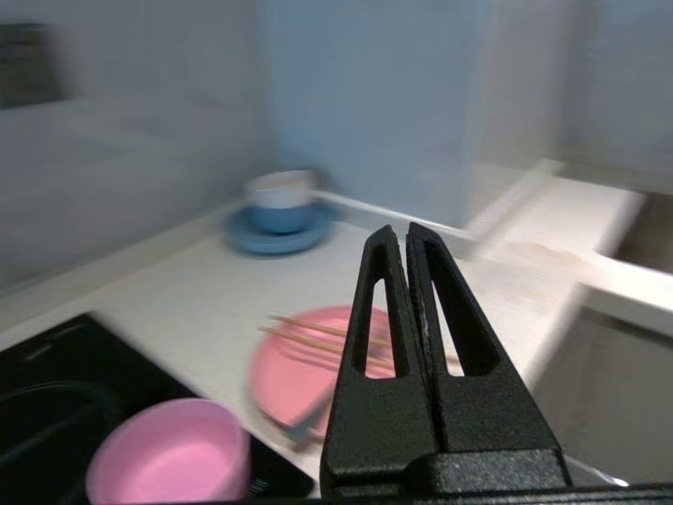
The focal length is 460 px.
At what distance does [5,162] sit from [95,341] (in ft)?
0.85

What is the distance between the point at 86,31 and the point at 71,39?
24 mm

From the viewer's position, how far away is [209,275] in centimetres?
74.3

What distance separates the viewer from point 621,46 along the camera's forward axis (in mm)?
1041

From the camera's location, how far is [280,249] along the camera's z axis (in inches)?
30.53

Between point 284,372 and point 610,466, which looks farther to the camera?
point 610,466

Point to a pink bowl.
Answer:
(169, 452)

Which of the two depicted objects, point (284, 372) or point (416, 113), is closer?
point (284, 372)

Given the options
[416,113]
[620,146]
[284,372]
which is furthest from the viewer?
[620,146]

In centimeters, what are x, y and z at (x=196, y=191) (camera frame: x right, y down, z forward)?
(-25.6, -11.2, 85.2)

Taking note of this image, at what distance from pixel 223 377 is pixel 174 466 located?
0.13 metres

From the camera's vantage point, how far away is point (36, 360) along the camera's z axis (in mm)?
571

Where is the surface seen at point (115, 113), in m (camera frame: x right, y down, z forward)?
(-0.327, -0.206, 0.695)

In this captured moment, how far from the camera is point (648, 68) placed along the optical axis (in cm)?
102.3

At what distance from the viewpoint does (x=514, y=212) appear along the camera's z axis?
2.740ft

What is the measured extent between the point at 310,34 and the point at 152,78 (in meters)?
0.26

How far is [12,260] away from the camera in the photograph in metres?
0.66

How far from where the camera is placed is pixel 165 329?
2.059ft
